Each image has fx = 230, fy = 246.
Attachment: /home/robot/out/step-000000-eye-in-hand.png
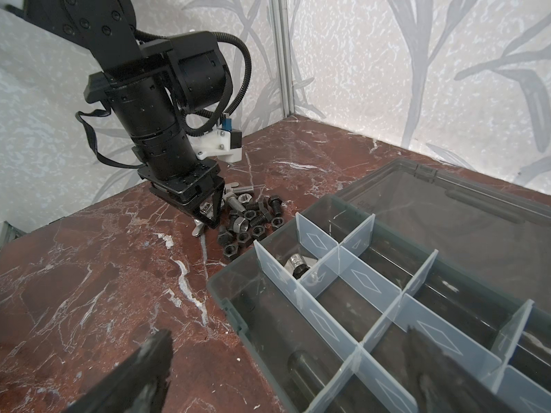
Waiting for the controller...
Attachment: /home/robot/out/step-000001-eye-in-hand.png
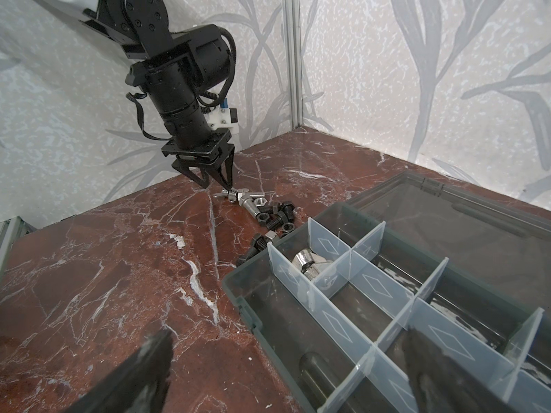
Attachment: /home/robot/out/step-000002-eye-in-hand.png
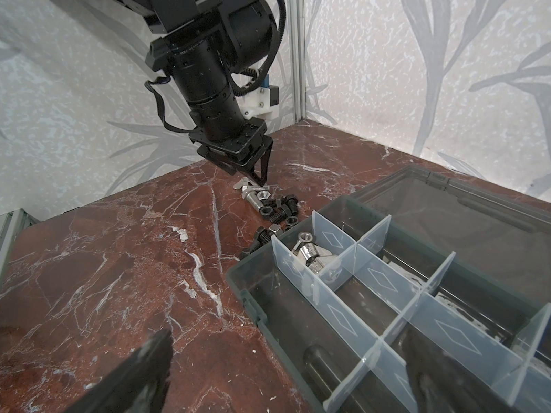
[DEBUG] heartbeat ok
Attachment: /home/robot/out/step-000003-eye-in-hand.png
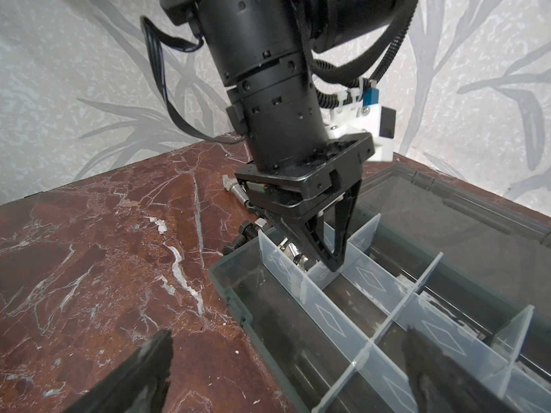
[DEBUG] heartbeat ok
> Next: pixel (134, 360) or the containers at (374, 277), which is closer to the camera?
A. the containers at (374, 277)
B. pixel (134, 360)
B.
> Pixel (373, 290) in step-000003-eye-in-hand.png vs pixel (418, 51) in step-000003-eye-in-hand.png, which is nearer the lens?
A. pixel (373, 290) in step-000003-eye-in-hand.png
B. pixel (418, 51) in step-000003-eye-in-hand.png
A.
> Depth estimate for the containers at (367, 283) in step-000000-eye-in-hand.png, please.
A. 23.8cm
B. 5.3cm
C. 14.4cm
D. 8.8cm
A.
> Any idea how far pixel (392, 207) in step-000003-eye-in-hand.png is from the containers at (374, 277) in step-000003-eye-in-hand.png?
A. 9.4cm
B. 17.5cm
B.
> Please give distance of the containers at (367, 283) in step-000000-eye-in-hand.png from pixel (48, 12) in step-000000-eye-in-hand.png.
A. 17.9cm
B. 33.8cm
B.
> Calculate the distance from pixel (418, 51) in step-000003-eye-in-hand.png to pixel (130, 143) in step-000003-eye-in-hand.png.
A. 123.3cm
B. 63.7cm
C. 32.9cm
B.
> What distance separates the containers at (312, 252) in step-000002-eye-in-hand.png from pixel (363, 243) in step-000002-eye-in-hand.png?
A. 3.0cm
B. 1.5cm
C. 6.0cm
C.
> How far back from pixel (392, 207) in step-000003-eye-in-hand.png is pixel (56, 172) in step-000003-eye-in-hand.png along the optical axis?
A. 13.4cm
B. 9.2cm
A.
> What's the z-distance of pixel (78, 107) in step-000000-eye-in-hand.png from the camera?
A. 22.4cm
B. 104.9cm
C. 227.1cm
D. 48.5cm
D.
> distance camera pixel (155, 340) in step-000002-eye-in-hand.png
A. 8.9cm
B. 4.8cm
A.
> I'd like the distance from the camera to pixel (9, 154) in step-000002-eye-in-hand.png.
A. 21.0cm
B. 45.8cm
B.
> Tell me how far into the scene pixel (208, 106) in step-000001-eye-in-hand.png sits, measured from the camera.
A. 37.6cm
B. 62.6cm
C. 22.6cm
A.
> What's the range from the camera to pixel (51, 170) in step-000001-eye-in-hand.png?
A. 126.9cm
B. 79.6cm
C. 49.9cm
C.
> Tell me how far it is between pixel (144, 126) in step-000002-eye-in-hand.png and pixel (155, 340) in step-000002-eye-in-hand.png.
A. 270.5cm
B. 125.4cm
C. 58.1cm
C.
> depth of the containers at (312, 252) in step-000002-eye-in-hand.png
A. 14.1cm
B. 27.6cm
B.
